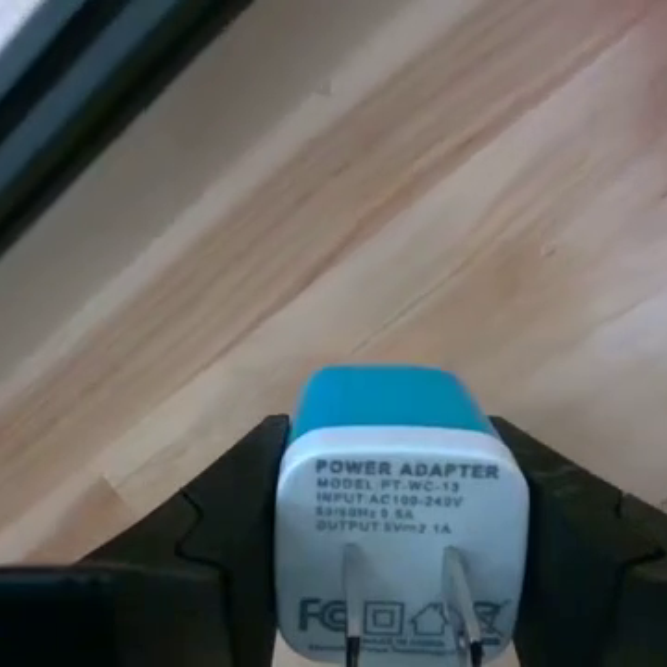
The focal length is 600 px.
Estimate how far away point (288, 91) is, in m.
0.14
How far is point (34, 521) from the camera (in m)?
0.17
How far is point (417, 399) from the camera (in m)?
0.09
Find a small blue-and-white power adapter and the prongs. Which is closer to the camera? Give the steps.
Small blue-and-white power adapter: at (380, 401), depth: about 9.0 cm
Prongs: at (464, 603), depth: about 7.0 cm
Depths: 7.0 < 9.0
Closer to the camera: prongs
